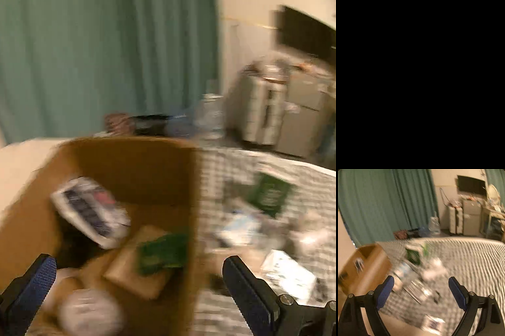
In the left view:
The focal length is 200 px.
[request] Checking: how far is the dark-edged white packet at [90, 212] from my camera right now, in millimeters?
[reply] around 313 millimeters
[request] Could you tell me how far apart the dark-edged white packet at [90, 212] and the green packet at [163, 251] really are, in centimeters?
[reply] around 12.8 centimeters
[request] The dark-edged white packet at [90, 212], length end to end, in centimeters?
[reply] around 13.8 centimeters
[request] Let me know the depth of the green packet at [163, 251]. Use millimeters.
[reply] around 300 millimeters
